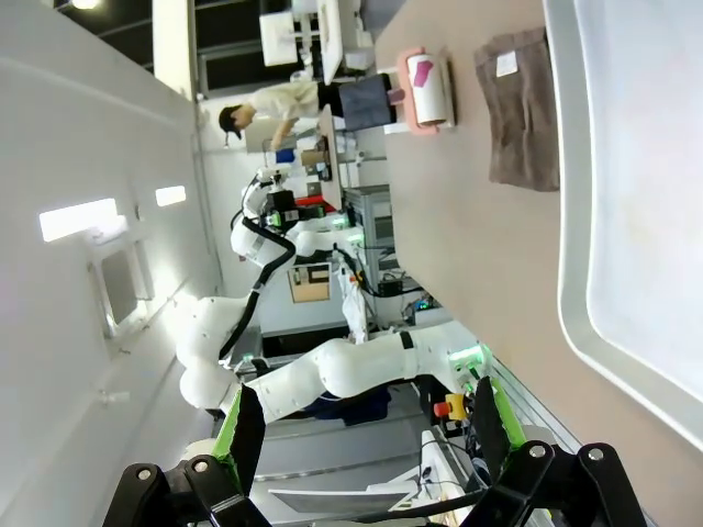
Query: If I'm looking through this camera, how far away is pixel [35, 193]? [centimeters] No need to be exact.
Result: approximately 213 centimeters
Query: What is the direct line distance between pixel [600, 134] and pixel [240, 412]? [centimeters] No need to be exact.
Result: approximately 33 centimeters
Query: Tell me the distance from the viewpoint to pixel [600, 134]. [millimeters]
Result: approximately 271 millimeters
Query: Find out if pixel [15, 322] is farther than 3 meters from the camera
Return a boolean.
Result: false
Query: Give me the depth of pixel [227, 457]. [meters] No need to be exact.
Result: approximately 0.10 meters
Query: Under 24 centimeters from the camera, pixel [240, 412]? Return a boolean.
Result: true
